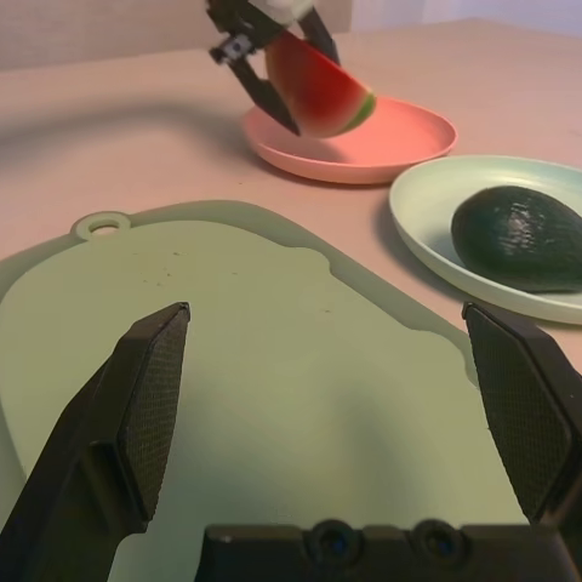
Question: Should a planner that only sees the left half of the picture be able to grasp the pale pink plate at (405, 133)?
Answer: no

Question: Placing cropped thumbnails of the dark green avocado and the watermelon side by side in their original left-to-right order, which would be at the left end, the dark green avocado or the watermelon?
Answer: the watermelon

Question: Counting the dark green avocado and the watermelon, how many lie further left in the image than the watermelon: one or none?
Answer: none

